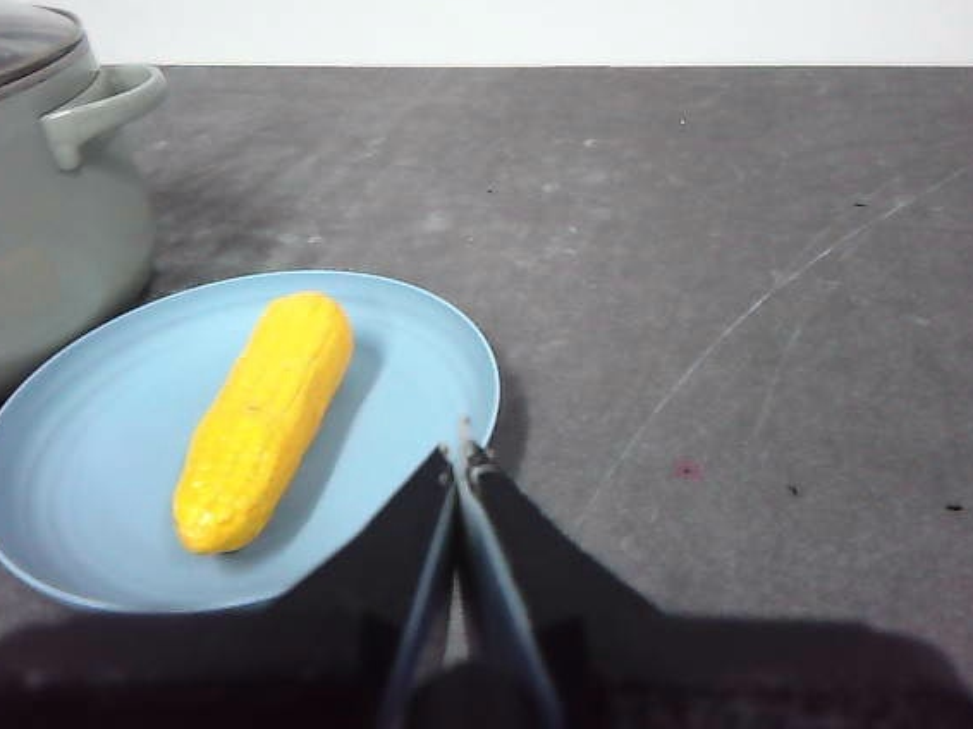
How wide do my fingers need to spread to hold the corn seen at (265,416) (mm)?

38 millimetres.

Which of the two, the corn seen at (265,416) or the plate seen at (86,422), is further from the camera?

The plate.

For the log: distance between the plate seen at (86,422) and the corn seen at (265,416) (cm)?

9.9 centimetres.

